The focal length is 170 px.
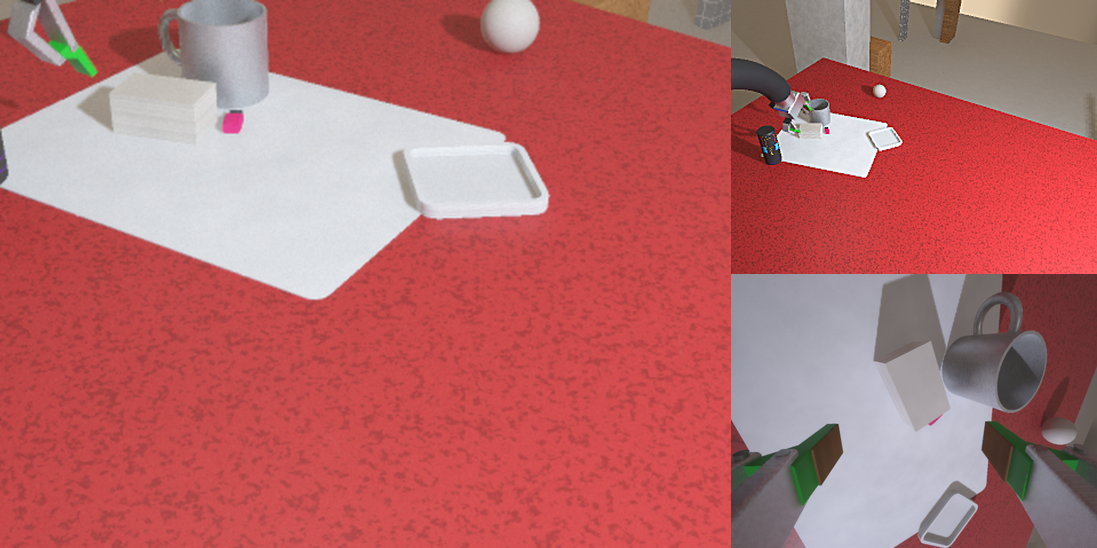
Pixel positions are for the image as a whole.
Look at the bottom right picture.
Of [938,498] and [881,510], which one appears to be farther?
[938,498]

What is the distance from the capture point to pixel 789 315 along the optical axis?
13.2cm

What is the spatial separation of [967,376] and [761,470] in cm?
17.2

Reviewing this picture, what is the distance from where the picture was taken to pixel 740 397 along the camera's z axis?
133 millimetres

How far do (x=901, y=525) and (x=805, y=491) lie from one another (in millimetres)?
255

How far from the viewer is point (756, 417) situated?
0.466 ft

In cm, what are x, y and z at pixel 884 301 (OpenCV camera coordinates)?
(-2.8, -10.4, 16.0)

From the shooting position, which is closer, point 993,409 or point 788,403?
point 788,403

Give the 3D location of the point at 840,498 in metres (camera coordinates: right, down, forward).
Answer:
(-0.087, 0.104, 0.204)

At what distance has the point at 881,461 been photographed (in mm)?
215

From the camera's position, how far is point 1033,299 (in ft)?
0.835

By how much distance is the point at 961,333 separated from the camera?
0.695ft

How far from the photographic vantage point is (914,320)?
0.179m

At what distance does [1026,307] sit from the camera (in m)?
0.253

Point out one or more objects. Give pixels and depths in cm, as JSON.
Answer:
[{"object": "ball", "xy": [1058, 430], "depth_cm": 35.1}, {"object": "tray", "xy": [947, 520], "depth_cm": 32.4}, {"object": "mug", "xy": [985, 357], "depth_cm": 15.9}, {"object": "block", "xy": [914, 383], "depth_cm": 16.0}]

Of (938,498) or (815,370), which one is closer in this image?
(815,370)

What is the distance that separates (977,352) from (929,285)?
8.6cm

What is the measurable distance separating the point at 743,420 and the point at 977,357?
8.38 inches
